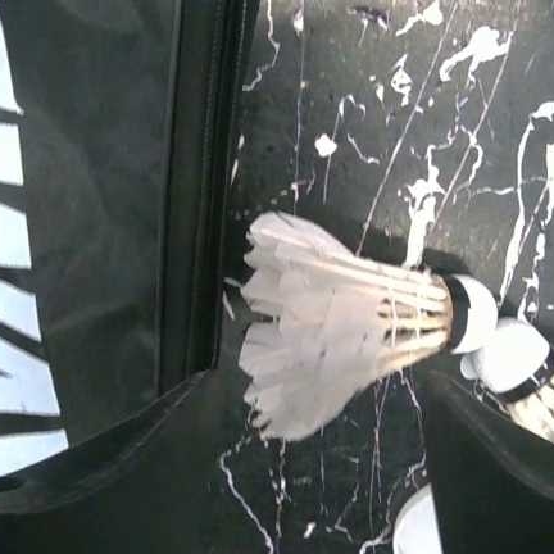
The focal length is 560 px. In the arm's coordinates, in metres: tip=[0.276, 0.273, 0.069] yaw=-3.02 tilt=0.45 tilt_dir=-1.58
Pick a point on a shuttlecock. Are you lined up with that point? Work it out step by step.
Shuttlecock: at (367, 314)
Going straight down, the gripper lands at: (318, 376)
Offset right in the image ≈ 0.014 m
Offset up in the image ≈ 0.015 m
Image right, in the arm's axes = (cos(yaw), sin(yaw)) = (cos(-3.02), sin(-3.02)) = (-0.993, -0.121)
Image up, in the arm's axes = (-sin(yaw), cos(yaw)) = (0.121, -0.993)
Move = offset right × image right + offset up × image up = 0.014 × (-0.993, -0.121) + 0.015 × (0.121, -0.993) = (-0.012, -0.017) m
New position = tip + move = (0.276, 0.273) + (-0.012, -0.017) = (0.264, 0.256) m
Distance to move = √((-0.012)² + (-0.017)²) = 0.021 m
Lined up (within 0.02 m)? 0.021 ≥ 0.02, so no
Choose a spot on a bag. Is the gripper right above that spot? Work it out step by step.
Bag: at (9, 134)
Going straight down, the gripper lands at: (318, 376)
Offset right in the image ≈ -0.089 m
Offset up in the image ≈ 0.061 m
Image right, in the arm's axes = (cos(yaw), sin(yaw)) = (cos(-3.02), sin(-3.02)) = (-0.993, -0.121)
Image up, in the arm's axes = (-sin(yaw), cos(yaw)) = (0.121, -0.993)
Move = offset right × image right + offset up × image up = -0.089 × (-0.993, -0.121) + 0.061 × (0.121, -0.993) = (0.096, -0.050) m
New position = tip + move = (0.276, 0.273) + (0.096, -0.050) = (0.372, 0.223) m
Distance to move = √(0.096² + (-0.050)²) = 0.108 m
Lined up (within 0.02 m)? 0.108 ≥ 0.02, so no
